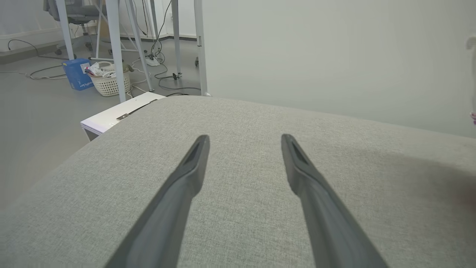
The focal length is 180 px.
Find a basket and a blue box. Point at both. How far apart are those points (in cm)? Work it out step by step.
Basket: pixel (105, 84), depth: about 116.8 cm
Blue box: pixel (73, 66), depth: about 119.6 cm
Gap across the image: about 28.6 cm
Depth gap = 119.6 - 116.8 = 2.8 cm
Total distance = sqrt(gap across the image^2 + depth gap^2) = sqrt(28.6^2 + 2.8^2) = 28.7 cm
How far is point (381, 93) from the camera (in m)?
0.541
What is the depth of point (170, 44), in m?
2.650
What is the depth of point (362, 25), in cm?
46.9
